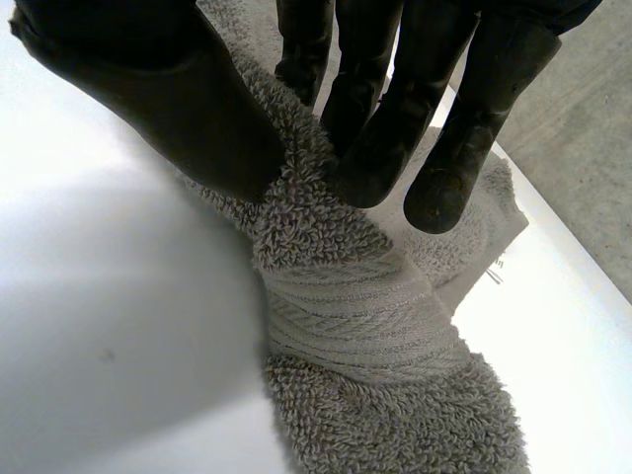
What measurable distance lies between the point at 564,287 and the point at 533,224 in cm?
9.9

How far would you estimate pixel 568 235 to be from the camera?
0.575 m

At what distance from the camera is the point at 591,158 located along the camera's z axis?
1.878 feet

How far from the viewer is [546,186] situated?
0.615 meters

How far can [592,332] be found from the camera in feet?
1.455

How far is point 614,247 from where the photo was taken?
0.556 metres

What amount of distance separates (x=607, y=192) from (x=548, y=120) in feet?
0.459

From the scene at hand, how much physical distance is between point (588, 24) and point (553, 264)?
0.373 meters

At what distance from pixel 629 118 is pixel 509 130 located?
0.524 feet

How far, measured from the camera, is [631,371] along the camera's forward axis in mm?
442

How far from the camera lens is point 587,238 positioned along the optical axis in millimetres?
578

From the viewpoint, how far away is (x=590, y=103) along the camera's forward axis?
57.1cm

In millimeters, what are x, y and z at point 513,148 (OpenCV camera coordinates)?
(336, -143, 648)

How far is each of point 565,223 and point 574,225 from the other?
12 millimetres

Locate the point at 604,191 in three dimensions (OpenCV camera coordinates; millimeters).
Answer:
(427, -62, 562)

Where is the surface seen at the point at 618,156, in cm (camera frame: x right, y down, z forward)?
(43.7, -11.0, 55.0)

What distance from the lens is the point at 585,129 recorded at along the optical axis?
0.576 metres

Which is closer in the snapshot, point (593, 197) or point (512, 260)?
point (512, 260)

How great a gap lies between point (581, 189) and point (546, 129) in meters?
0.108

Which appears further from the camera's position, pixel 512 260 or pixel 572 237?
pixel 572 237
